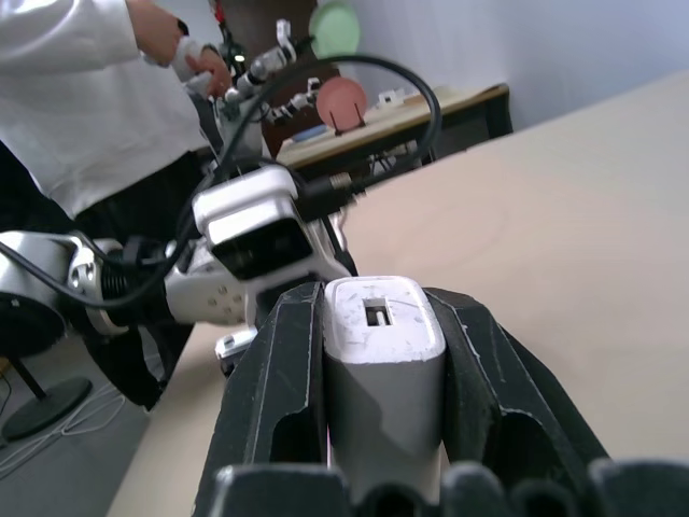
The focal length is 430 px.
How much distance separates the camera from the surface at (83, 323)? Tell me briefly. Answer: The scene depth at the surface at (83, 323) is 29 cm.
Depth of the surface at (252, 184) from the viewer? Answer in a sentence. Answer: The distance from the camera to the surface at (252, 184) comes out to 18 cm.
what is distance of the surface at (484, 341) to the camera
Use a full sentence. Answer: Seen from the camera, the surface at (484, 341) lies at a depth of 7 cm.
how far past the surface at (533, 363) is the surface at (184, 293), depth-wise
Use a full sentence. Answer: From the viewpoint, the surface at (184, 293) is farther than the surface at (533, 363) by approximately 23 cm.
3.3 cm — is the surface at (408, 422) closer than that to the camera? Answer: nope
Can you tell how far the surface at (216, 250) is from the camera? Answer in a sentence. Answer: The distance from the camera to the surface at (216, 250) comes out to 18 cm.
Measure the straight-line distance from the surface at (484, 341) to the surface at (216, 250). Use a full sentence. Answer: The actual distance between the surface at (484, 341) and the surface at (216, 250) is close to 14 cm.
